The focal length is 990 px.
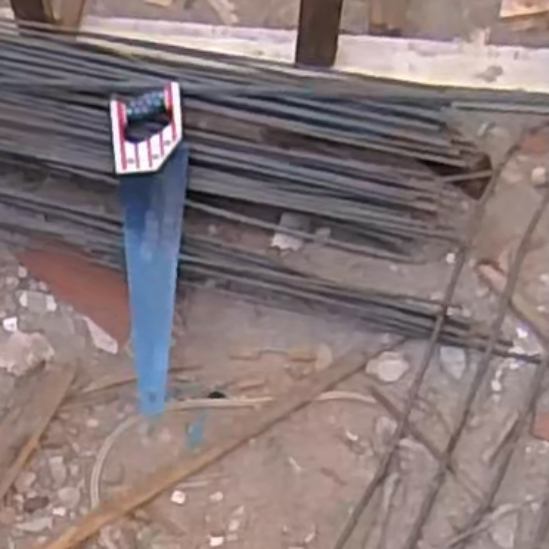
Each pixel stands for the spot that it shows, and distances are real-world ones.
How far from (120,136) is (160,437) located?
50.2 centimetres

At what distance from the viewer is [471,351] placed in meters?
1.65

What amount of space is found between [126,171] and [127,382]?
0.35 m

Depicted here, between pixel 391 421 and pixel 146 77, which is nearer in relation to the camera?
pixel 391 421

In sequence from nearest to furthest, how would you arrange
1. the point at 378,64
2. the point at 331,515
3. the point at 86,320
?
the point at 331,515 < the point at 86,320 < the point at 378,64

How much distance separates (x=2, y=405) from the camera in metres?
1.60

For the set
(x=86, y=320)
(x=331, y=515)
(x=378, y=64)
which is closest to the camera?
(x=331, y=515)

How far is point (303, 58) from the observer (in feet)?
6.03

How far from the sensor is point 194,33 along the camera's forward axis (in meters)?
1.95

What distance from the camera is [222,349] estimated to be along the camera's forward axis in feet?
5.42

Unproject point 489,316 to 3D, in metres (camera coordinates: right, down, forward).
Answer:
(0.355, 0.071, 1.672)

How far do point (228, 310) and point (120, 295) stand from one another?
184 millimetres

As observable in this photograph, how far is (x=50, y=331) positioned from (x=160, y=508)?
36.3 centimetres

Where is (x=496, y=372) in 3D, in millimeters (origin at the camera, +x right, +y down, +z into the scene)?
(360, 161, 1629)

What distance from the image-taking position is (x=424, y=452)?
157.2cm

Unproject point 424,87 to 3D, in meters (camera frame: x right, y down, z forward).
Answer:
(0.265, -0.329, 1.827)

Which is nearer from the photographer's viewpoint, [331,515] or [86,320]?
[331,515]

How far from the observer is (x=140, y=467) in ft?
5.11

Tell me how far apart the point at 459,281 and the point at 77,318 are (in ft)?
2.14

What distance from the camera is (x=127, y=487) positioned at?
1541 millimetres

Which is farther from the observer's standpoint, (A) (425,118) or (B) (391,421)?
(A) (425,118)

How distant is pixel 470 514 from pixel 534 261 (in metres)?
0.46

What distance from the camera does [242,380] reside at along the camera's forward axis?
1.63m
